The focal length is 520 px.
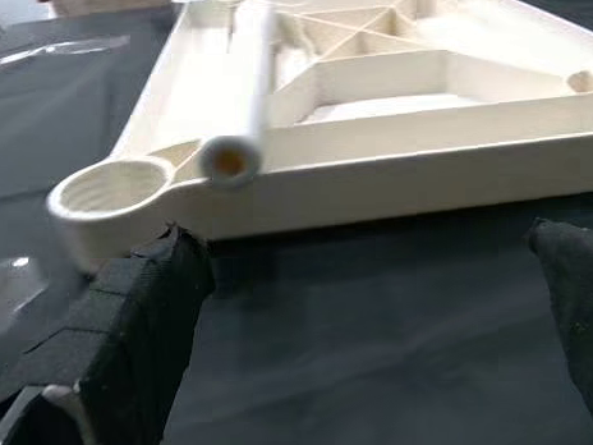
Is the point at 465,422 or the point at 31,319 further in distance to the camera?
the point at 31,319

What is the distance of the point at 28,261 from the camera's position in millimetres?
246

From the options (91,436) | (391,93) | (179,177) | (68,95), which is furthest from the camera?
(68,95)

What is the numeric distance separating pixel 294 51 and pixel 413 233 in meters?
0.283

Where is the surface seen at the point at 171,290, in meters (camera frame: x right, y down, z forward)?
(-0.020, 0.011, 0.086)

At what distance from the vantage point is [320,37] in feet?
1.469

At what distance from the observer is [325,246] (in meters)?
0.226

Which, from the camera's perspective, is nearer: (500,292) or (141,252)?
(141,252)

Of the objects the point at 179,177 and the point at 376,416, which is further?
the point at 179,177

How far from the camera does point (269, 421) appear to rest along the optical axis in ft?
0.527

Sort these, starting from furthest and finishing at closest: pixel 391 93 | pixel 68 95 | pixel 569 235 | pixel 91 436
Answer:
pixel 68 95, pixel 391 93, pixel 569 235, pixel 91 436

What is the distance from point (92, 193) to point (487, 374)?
0.597 feet

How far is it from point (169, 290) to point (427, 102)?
298 mm

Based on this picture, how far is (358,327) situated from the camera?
18.7 cm

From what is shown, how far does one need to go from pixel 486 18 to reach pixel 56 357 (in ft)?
1.662

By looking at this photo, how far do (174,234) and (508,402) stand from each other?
0.380 ft

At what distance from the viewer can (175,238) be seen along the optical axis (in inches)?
3.59

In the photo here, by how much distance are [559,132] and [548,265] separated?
19.4 cm

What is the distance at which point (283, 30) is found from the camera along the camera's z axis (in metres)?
0.484

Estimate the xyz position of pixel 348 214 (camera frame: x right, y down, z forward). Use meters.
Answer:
(0.024, -0.004, 0.233)

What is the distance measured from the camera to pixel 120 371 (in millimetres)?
71

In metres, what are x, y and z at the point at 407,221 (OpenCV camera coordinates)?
(0.050, 0.000, 0.232)

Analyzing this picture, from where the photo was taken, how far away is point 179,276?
0.294ft
